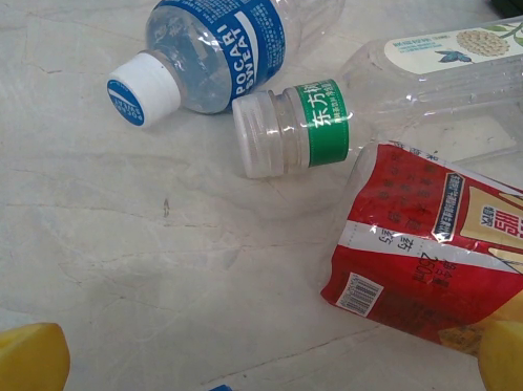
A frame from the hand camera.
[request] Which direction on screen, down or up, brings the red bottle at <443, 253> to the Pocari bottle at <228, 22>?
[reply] up
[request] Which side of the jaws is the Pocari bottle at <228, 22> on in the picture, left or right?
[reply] left
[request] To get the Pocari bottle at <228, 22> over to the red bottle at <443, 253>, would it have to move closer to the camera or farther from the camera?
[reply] closer
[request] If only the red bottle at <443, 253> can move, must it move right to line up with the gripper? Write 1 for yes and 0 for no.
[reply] 0
